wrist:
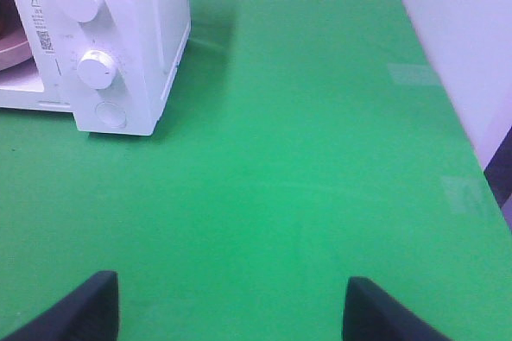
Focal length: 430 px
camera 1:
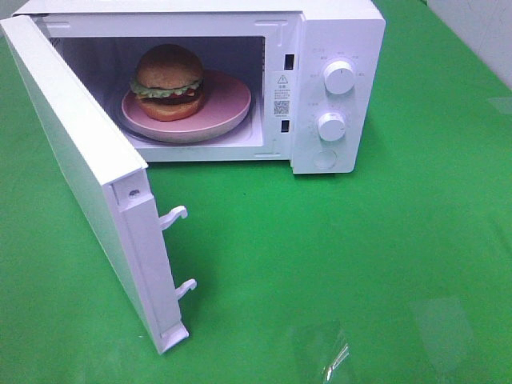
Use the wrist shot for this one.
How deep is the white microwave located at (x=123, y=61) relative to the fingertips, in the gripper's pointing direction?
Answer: 373 millimetres.
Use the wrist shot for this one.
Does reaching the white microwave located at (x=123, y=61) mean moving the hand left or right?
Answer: Left.
